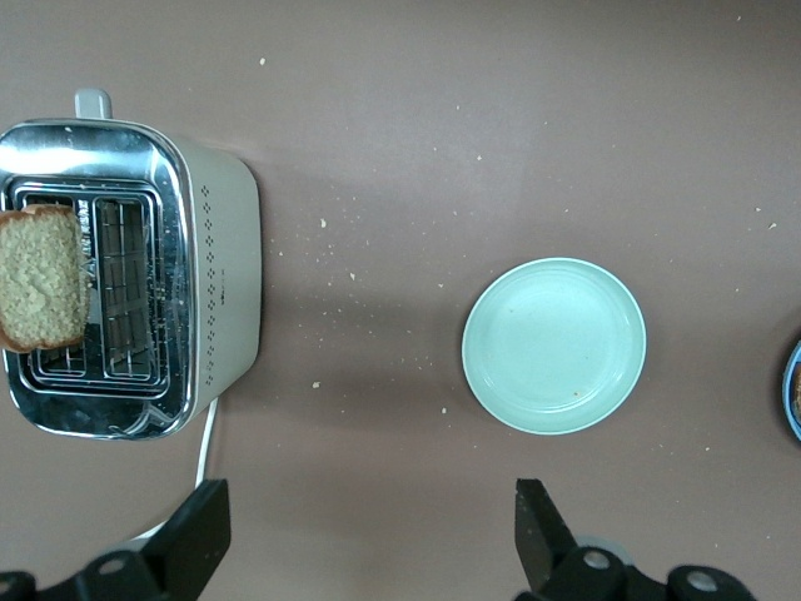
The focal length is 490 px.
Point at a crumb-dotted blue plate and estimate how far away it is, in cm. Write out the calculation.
Position in the image: (555, 334)
Opposite edges: (462, 346), (645, 346)
Size in pixels = 645 - 462 = 183 px
Actual size ~ 20.0 cm
Distance = focal length * actual size / size in pixels = 490 * 20.0 / 183 = 53.6 cm
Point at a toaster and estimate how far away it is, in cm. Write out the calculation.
Position in the image: (165, 207)
Opposite edges: (130, 123), (130, 438)
Size in pixels = 438 - 123 = 315 px
Actual size ~ 24.1 cm
Distance = focal length * actual size / size in pixels = 490 * 24.1 / 315 = 37.5 cm
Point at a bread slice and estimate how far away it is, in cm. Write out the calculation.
Position in the image: (43, 281)
Opposite edges: (44, 205), (44, 348)
Size in pixels = 348 - 205 = 143 px
Actual size ~ 10.4 cm
Distance = focal length * actual size / size in pixels = 490 * 10.4 / 143 = 35.6 cm
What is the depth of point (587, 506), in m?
0.581
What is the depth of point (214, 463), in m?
0.587
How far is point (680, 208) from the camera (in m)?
0.516
